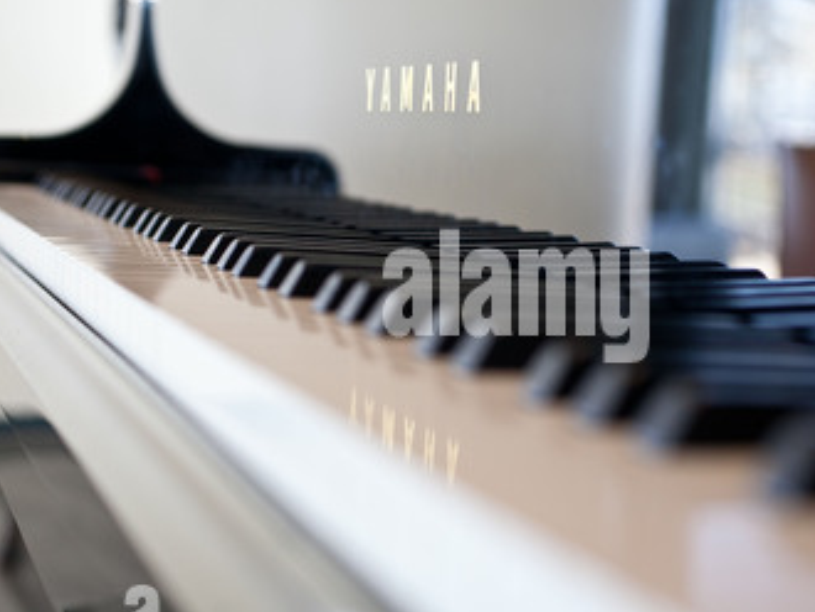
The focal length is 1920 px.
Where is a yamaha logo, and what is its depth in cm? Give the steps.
Location: (426, 87)
Edges: (366, 90), (480, 87)
Apparent size = sqrt((480 - 366)^2 + (90 - 87)^2) = 114 px
True size: about 5.1 cm
Distance = focal length * true size / apparent size = 1920 * 5.1 / 114 = 85.9 cm
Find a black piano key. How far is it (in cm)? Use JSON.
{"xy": [784, 398], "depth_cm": 44.1}
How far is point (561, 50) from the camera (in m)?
0.744
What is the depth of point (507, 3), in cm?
80.0
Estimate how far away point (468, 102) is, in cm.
82.2
